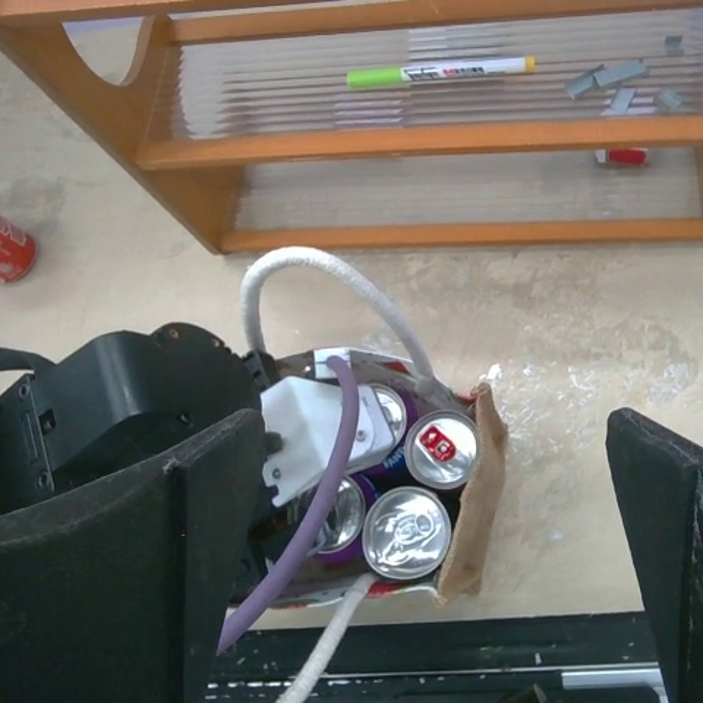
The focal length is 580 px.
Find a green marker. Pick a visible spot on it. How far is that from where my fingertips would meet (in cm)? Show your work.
Where the fingertips would meet: pixel (434, 420), depth ≈ 15.0 cm
Green marker: pixel (365, 79), depth ≈ 43.1 cm
Ahead = object depth - fingertip depth = 43.1 - 15.0 = 28.1 cm
Right of the fingertips ≈ -5.4 cm
Down from the fingertips ≈ -22.6 cm
Total distance = √(ahead² + right² + down²) = √(28.1² + (-5.4)² + (-22.6)²) = 36.5 cm
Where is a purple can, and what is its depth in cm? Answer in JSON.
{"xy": [397, 406], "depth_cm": 39.9}
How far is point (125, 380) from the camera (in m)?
0.196
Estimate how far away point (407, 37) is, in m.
0.438
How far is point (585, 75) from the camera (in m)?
0.414
